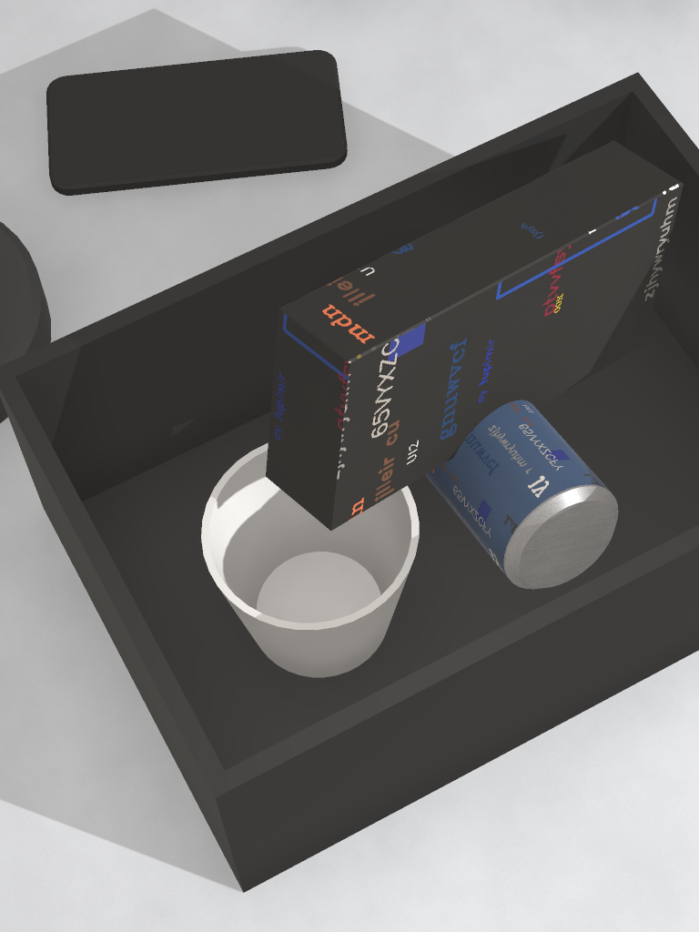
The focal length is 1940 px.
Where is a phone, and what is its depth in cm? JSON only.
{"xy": [195, 123], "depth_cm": 96.0}
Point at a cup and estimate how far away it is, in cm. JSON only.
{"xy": [307, 570], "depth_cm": 84.4}
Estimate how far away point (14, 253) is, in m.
0.894
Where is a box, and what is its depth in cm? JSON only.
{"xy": [464, 329], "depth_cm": 73.1}
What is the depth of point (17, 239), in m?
0.901
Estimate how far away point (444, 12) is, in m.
0.998
